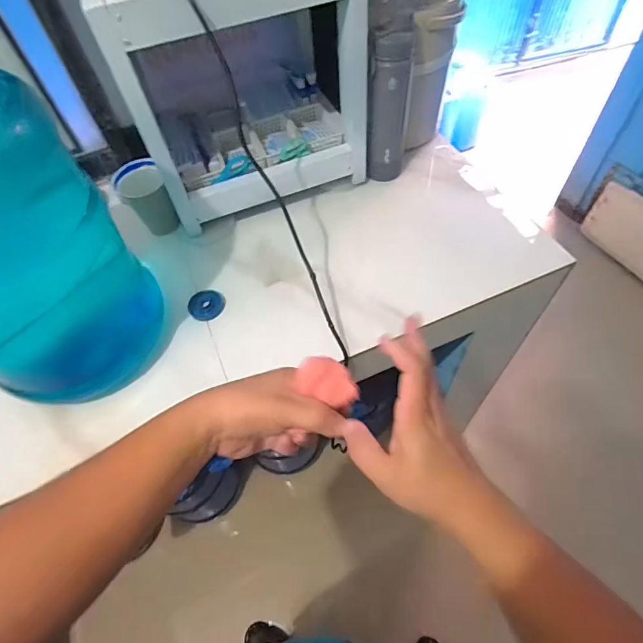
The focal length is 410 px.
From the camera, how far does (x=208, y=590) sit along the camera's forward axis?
143.3 centimetres

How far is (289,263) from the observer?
2.302 ft

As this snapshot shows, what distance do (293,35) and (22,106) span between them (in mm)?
577

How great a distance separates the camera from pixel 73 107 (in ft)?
2.562

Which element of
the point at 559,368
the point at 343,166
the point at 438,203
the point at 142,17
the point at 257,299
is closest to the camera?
the point at 142,17

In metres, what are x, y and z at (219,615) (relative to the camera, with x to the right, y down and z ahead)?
(-0.351, 1.016, 1.426)

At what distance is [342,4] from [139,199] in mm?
433

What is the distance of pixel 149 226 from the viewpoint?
0.763 m

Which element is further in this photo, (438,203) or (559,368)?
(559,368)

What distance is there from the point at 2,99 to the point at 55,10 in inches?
16.85

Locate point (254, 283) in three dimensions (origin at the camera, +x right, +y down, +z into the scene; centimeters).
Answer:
(-11.1, -6.3, 68.6)

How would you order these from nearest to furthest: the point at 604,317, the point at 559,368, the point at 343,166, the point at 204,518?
the point at 343,166 → the point at 204,518 → the point at 604,317 → the point at 559,368

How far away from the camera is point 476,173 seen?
246.9 cm

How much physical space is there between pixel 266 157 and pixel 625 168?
1549 mm

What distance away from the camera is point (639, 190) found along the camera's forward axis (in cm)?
158.2

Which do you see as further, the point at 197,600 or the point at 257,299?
the point at 197,600

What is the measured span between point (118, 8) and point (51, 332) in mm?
410

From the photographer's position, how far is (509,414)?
1452mm

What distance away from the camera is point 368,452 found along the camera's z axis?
0.346m

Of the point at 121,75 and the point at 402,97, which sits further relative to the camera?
the point at 402,97

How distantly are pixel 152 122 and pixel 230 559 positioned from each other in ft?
4.801

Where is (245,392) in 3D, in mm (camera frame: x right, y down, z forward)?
(-70, 66, 382)

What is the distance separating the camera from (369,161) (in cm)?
78.1
